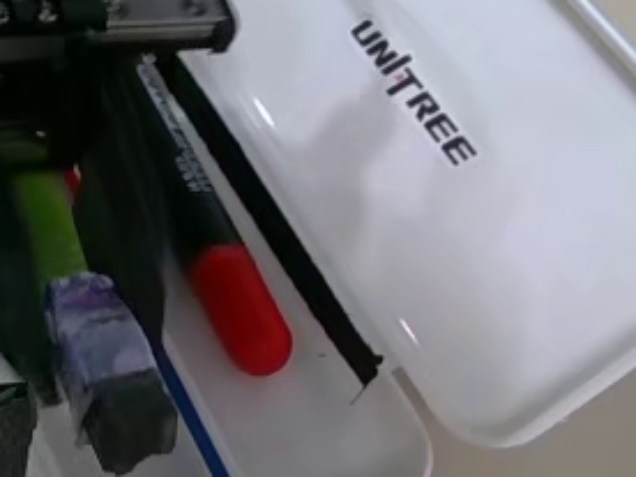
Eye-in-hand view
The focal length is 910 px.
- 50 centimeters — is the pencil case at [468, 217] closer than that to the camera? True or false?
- true
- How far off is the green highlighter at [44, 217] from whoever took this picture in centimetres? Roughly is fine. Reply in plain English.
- Around 19 centimeters.
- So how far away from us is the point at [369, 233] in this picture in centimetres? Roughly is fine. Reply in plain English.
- The camera is 24 centimeters from the point at [369, 233].
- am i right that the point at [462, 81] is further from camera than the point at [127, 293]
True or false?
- true
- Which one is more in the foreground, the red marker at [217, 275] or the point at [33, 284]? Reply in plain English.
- Pretty sure it's the point at [33, 284].
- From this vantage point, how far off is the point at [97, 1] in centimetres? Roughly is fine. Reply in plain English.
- About 19 centimeters.
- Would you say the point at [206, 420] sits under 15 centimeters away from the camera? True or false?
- false
